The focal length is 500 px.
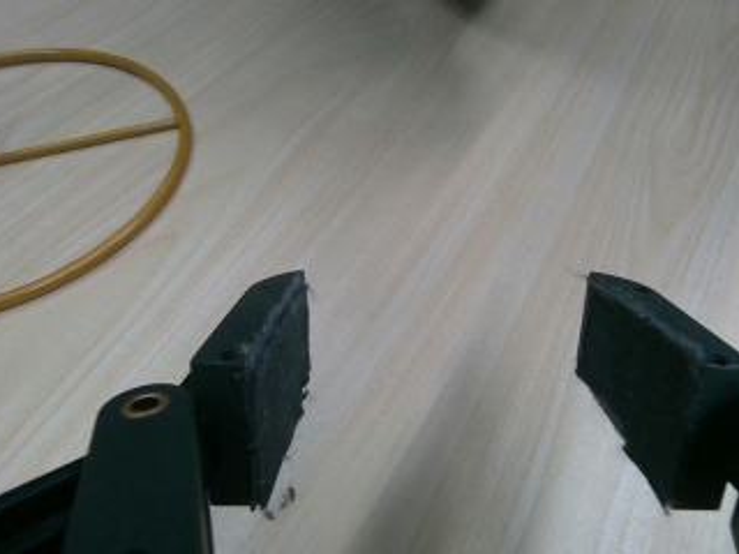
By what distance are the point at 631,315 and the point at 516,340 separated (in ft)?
0.292

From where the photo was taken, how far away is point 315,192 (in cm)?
21.2

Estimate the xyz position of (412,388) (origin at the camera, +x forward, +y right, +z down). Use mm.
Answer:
(162, 14, 36)

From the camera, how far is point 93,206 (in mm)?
209

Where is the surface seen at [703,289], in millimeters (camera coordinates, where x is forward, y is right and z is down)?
(179, 125, 5)

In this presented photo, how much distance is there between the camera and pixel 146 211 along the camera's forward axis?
0.202 m

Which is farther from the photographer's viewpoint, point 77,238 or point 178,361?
point 77,238

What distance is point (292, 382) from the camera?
0.092 meters

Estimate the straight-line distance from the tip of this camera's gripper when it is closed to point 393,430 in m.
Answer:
0.060

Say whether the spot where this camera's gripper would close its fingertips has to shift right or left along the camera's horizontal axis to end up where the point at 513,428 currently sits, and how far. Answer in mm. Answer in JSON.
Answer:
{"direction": "right", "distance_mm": 27}

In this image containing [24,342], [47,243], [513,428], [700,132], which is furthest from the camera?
[700,132]

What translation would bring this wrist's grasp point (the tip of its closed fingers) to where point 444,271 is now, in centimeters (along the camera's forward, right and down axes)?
(7.6, 1.1, -0.9)

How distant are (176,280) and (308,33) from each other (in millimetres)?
170

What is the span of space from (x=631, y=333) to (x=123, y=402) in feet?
0.259

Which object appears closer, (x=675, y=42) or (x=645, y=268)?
(x=645, y=268)

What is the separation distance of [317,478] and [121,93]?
21.0 centimetres

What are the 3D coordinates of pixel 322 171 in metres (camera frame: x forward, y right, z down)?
(0.219, -0.020, -0.046)

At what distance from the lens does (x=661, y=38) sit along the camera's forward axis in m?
0.278

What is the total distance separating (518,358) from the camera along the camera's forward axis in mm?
166

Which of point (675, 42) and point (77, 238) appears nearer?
point (77, 238)

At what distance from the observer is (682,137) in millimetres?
228

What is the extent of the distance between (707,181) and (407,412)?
0.561 feet

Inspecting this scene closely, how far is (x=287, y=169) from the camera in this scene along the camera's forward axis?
220 millimetres

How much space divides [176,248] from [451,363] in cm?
11.3

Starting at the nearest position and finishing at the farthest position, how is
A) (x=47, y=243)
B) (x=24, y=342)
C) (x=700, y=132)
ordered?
(x=24, y=342) < (x=47, y=243) < (x=700, y=132)

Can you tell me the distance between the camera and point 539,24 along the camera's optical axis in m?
0.286

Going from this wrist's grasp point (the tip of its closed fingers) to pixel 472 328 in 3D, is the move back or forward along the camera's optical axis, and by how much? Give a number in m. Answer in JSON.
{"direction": "forward", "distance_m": 0.062}
